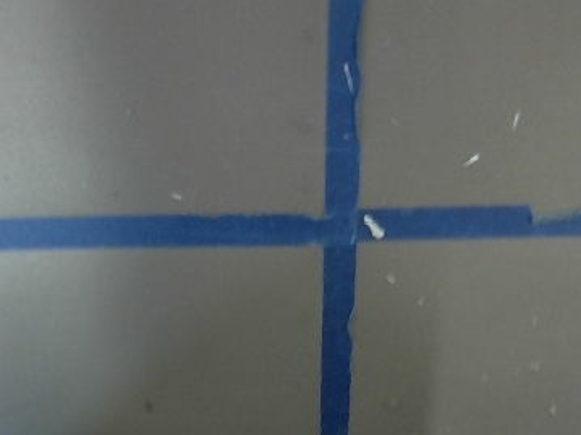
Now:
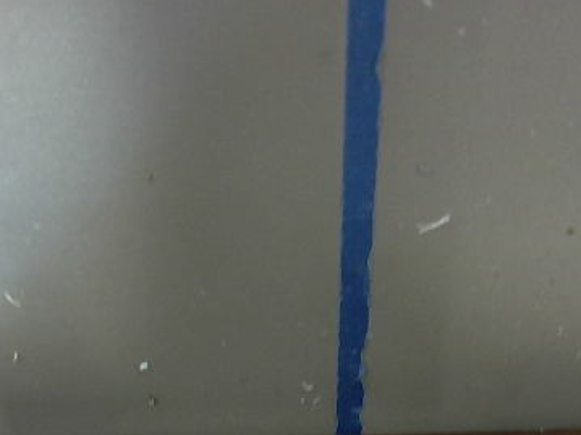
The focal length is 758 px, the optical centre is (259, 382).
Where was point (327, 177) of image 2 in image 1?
[307, 408]
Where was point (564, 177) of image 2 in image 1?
[514, 411]
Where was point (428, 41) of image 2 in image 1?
[392, 307]
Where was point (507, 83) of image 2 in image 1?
[462, 339]
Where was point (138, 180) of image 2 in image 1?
[139, 408]
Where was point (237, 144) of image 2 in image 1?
[227, 382]
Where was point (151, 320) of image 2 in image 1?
out of view
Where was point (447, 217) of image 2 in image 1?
out of view
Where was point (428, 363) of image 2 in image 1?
out of view
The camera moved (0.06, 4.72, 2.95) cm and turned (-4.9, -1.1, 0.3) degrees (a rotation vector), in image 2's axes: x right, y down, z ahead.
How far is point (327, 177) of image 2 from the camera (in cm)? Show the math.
Match in image 1: (307, 408)
Lens distortion: small
With the camera's turn undone = (307, 408) rotated by (4.9, 1.1, -0.3) degrees = (322, 343)
Disparity in y = 343 - 177 = 166 px
Pixels from centre = 343 - 382 = -39 px
Depth = (focal length · move down - pixels from centre · move ahead) / disparity = (758 · 4.72 - (-39) · 2.95) / 166 = (3577.76 - (-115.05)) / 166 = 3692.81 / 166 = 22.2 cm
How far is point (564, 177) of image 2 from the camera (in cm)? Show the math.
Match in image 1: (514, 411)
Lens distortion: small
With the camera's turn undone = (514, 411) rotated by (4.9, 1.1, -0.3) degrees = (530, 345)
Disparity in y = 345 - 177 = 168 px
Pixels from centre = 345 - 382 = -37 px
Depth = (focal length · move down - pixels from centre · move ahead) / disparity = (758 · 4.72 - (-37) · 2.95) / 168 = (3577.76 - (-109.15)) / 168 = 3686.91 / 168 = 21.9 cm
